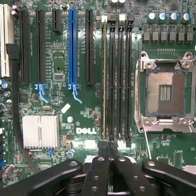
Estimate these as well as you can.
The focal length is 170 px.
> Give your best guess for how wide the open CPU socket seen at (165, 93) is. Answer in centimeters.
5.1 cm wide.
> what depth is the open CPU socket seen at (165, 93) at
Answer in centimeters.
21.3 cm.
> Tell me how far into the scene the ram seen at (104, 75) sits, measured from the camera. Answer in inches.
I'd estimate 8.2 in.
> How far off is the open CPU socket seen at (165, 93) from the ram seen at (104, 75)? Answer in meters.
About 0.080 m.
